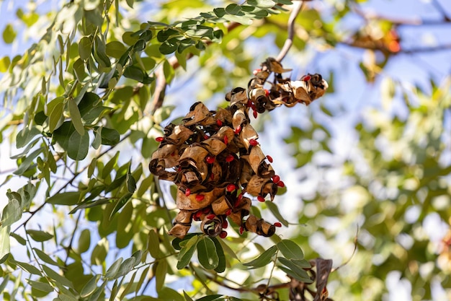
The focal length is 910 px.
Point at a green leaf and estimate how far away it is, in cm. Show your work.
Position in the image: (72, 141)
Edges: (59, 127), (86, 156)
Size in pixels = √((86 − 59)² + (156 − 127)²) = 40 px
Actual size ≈ 3.8 cm
Depth = focal length × actual size ÷ size in pixels = 910 × 3.8 ÷ 40 = 86.5 cm
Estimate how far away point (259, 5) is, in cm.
89.1
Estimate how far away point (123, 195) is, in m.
0.908
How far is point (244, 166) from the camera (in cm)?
82.3
